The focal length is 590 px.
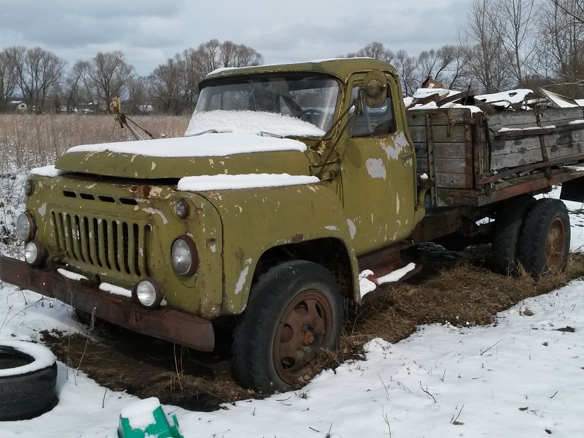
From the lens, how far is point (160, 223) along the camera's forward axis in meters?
3.13

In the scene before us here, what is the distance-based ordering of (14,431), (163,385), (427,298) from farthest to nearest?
(427,298) > (163,385) > (14,431)

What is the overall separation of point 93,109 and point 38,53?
2591cm

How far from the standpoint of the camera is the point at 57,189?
147 inches

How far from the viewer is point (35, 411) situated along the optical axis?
3.01m

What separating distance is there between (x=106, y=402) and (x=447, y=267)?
4.22 m

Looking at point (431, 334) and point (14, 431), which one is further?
point (431, 334)

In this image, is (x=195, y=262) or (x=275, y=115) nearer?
(x=195, y=262)

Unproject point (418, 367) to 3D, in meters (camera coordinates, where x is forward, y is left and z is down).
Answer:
(3.74, -0.80, 0.94)

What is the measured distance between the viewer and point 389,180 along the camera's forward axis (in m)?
4.40

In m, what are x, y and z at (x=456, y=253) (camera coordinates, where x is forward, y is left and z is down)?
(7.17, -1.99, 0.42)

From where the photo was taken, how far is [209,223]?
298 cm

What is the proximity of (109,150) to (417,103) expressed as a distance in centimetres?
320

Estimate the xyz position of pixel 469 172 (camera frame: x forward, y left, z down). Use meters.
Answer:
(4.76, -1.43, -0.38)

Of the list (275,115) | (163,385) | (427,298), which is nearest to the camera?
(163,385)

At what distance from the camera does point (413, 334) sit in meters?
4.52

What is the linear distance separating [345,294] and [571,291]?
2827 mm

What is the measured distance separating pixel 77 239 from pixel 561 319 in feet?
12.1

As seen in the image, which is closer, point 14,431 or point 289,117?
point 14,431

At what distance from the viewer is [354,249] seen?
13.5ft

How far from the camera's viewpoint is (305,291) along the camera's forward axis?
11.5 feet

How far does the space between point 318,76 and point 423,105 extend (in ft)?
6.09

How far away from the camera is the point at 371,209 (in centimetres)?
423
